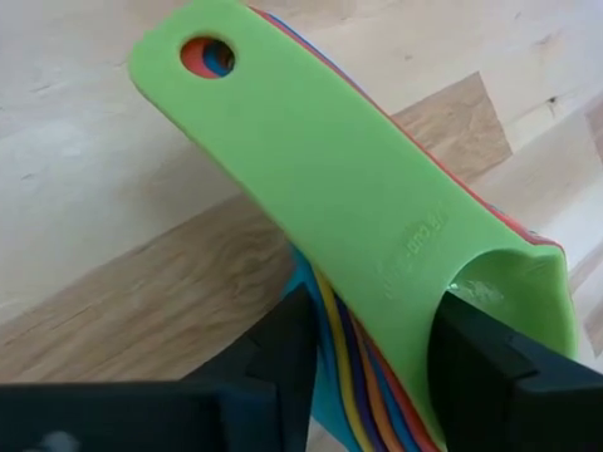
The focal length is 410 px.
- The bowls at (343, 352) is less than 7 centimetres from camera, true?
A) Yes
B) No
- B
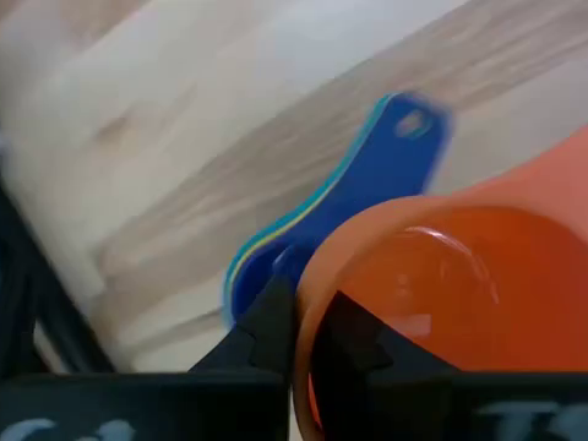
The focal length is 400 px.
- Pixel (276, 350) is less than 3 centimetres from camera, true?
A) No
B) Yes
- A
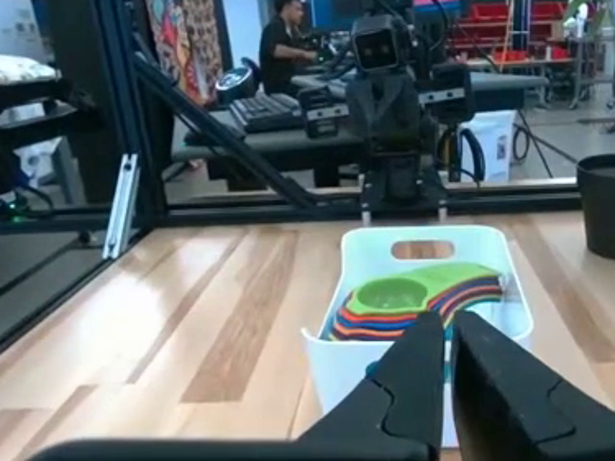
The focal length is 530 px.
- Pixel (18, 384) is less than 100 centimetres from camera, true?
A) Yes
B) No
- A
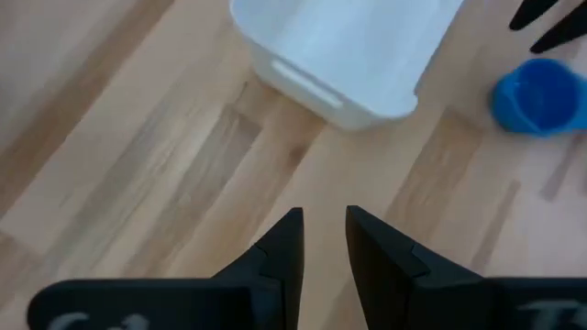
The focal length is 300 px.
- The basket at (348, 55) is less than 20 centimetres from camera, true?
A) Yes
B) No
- B
